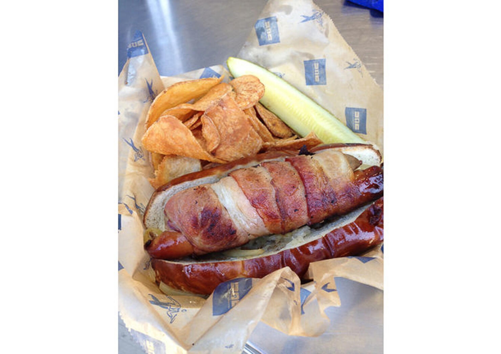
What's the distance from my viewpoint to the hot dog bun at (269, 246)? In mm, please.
about 401 mm

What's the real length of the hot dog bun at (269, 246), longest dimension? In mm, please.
about 159 mm

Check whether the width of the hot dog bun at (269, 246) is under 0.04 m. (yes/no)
no

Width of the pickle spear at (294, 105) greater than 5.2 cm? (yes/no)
no

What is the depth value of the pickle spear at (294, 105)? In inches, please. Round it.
about 18 in

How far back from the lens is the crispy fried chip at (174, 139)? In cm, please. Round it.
about 41 cm

